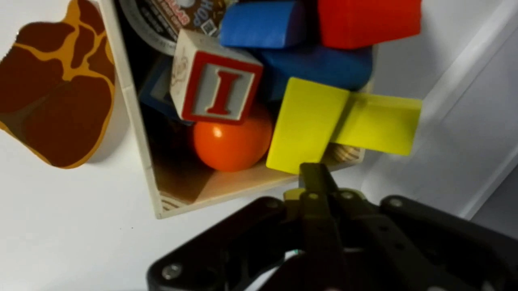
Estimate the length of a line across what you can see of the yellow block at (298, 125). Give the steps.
Physical size ≈ 2.9 cm
Endpoints: (277, 120), (331, 135)
Size in the image = √((331 - 277)² + (135 - 120)²) = 56 px
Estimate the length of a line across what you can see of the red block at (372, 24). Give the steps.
Physical size ≈ 4.4 cm
Endpoints: (320, 24), (420, 24)
Size in the image = 420 - 320 = 100 px
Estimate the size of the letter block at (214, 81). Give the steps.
Physical size ≈ 3.7 cm
Endpoints: (172, 72), (256, 90)
Size in the image = √((256 - 172)² + (90 - 72)²) = 86 px
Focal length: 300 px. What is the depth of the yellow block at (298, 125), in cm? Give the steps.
Depth = focal length · physical size / size in the image = 300 · 2.9 / 56 = 15.5 cm
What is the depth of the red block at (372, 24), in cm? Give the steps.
Depth = focal length · physical size / size in the image = 300 · 4.4 / 100 = 13.2 cm
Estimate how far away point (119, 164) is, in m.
0.19
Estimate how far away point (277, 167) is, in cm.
16.4
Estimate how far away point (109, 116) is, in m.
0.17
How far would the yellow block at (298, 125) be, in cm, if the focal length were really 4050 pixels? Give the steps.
Depth = focal length · physical size / size in the image = 4050 · 2.9 / 56 = 209.7 cm
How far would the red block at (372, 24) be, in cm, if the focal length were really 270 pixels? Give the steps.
Depth = focal length · physical size / size in the image = 270 · 4.4 / 100 = 11.9 cm
